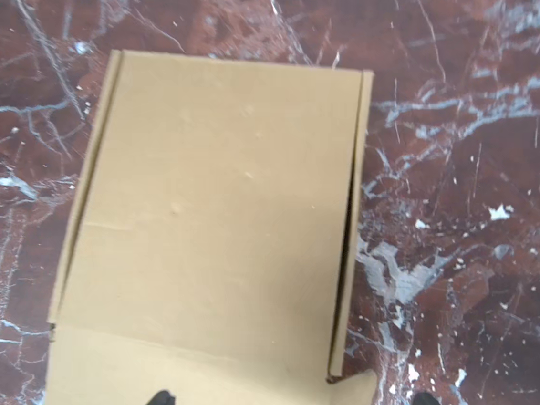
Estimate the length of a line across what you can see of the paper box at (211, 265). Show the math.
Real span ≈ 15.8 cm
Opposite edges: (61, 253), (352, 277)
Span in the image = √((352 - 61)² + (277 - 253)²) = 292 px
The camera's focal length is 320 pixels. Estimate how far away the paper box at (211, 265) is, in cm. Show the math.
Depth = focal length × real span / span in the image = 320 × 15.8 / 292 = 17.3 cm
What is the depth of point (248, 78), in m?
0.185
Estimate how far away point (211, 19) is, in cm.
25.1
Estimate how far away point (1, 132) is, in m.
0.252
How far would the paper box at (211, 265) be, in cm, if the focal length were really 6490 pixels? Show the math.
Depth = focal length × real span / span in the image = 6490 × 15.8 / 292 = 351.2 cm
